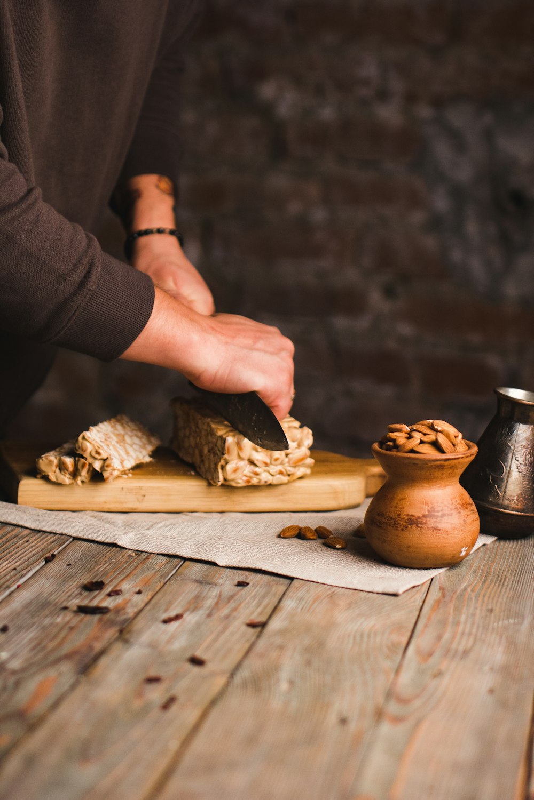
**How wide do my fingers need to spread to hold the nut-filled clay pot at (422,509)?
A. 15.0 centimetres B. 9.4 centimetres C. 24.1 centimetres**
B.

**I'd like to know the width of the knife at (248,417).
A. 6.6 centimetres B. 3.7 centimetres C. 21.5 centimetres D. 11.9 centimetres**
B.

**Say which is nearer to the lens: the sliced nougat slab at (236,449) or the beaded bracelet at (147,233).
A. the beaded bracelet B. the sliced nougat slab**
B.

